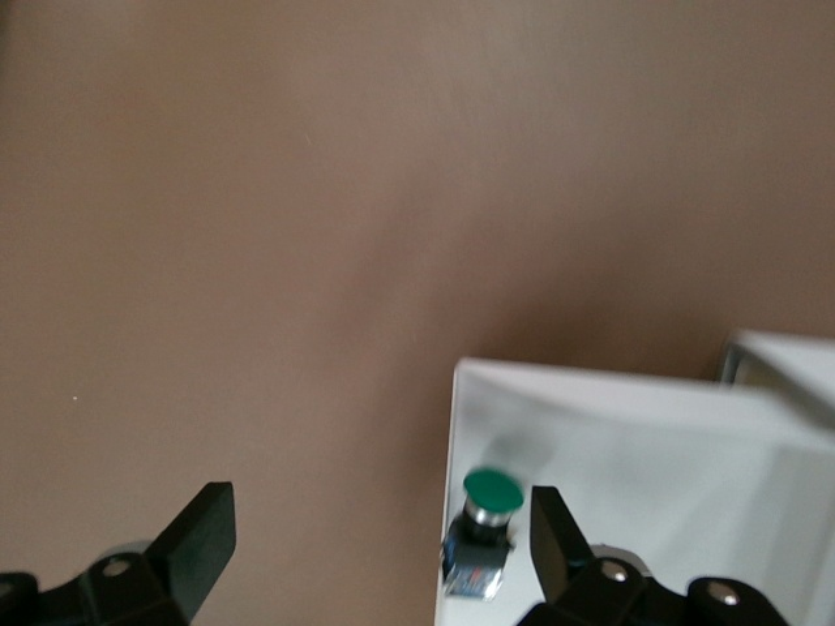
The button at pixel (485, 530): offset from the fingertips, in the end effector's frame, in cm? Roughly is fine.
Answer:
5 to the right, 9 down and 14 forward
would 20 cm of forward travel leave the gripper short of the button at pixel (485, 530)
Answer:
No
